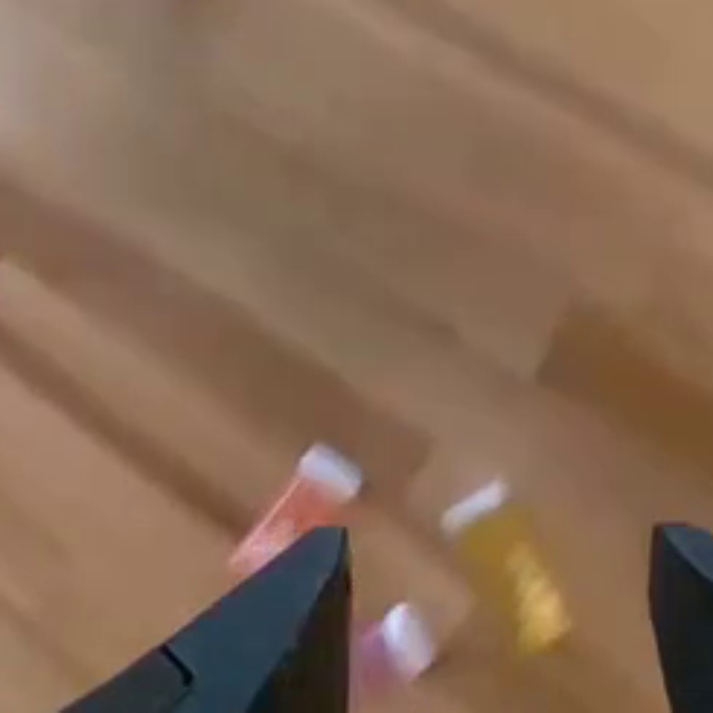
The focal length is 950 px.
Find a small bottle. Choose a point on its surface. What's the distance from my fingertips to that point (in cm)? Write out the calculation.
Where the fingertips would meet: at (519, 559), depth ≈ 10.9 cm
Small bottle: at (487, 531), depth ≈ 38.8 cm
Forward = object depth − fingertip depth = 38.8 − 10.9 = 27.9 cm
Right of the fingertips ≈ 1.4 cm
Down from the fingertips ≈ 3.6 cm
Distance = √(forward² + right² + down²) = √(27.9² + 1.4² + 3.6²) = 28.2 cm
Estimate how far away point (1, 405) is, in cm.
44.5
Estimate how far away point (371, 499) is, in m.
0.400
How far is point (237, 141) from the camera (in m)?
0.424
